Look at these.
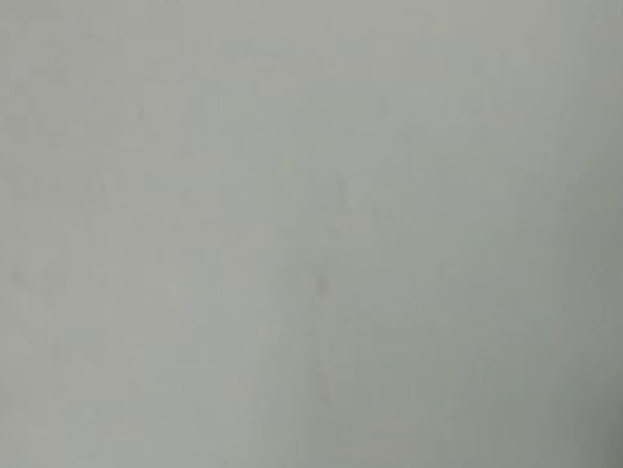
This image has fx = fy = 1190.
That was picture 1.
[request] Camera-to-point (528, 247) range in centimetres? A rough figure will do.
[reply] I'd say 22 centimetres.
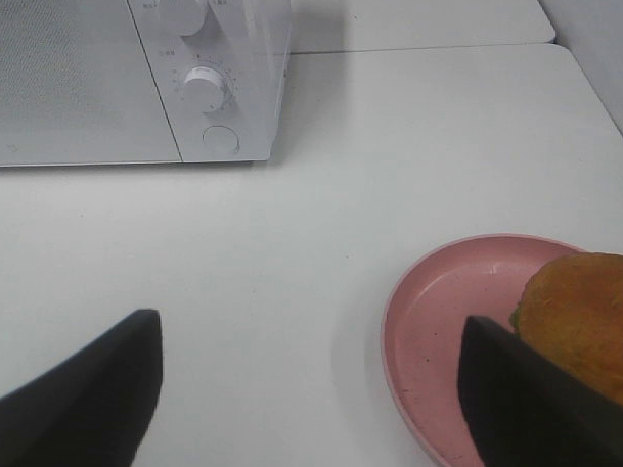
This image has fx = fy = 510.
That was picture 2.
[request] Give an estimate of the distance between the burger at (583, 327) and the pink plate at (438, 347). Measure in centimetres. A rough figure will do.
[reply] Roughly 11 centimetres in a straight line.
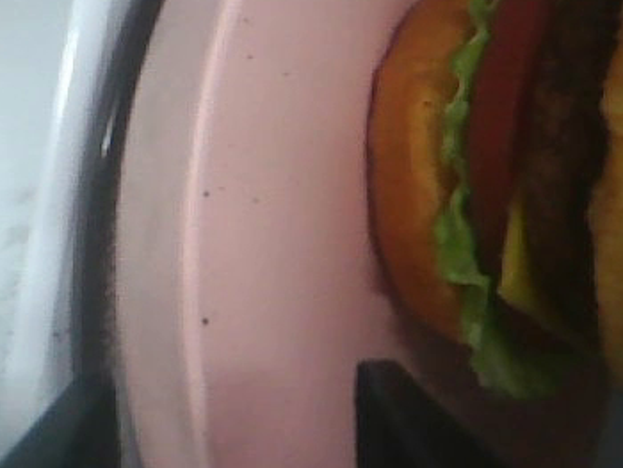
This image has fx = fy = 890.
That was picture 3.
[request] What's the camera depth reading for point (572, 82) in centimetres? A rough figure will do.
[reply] It's 19 centimetres away.
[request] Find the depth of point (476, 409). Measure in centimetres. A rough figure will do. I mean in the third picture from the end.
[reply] Roughly 22 centimetres from the viewpoint.
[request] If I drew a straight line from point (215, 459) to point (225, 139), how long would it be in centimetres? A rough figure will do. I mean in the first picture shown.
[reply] roughly 6 centimetres
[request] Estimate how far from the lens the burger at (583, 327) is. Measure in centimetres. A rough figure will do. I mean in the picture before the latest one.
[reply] Roughly 27 centimetres from the viewpoint.
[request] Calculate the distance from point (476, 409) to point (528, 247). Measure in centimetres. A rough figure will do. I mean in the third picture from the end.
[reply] About 3 centimetres, straight-line.
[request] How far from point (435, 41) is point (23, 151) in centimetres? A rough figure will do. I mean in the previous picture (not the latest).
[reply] Close to 51 centimetres.
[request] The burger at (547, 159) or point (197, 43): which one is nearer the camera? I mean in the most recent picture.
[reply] Point (197, 43), I think.
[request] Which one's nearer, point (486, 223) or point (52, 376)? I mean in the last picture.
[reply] point (52, 376)
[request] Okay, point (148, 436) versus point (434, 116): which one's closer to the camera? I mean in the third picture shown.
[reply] Point (148, 436) is the nearer one.
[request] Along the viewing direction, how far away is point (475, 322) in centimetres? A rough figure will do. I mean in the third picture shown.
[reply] Depth: 21 centimetres.
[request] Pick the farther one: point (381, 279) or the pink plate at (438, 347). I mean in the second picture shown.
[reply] Point (381, 279), by depth.
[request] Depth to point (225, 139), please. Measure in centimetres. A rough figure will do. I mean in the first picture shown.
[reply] Maybe 23 centimetres.
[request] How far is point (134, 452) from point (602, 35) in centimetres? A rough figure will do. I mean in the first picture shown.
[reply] It's about 12 centimetres.
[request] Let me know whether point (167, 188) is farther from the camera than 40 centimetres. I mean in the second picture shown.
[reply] yes
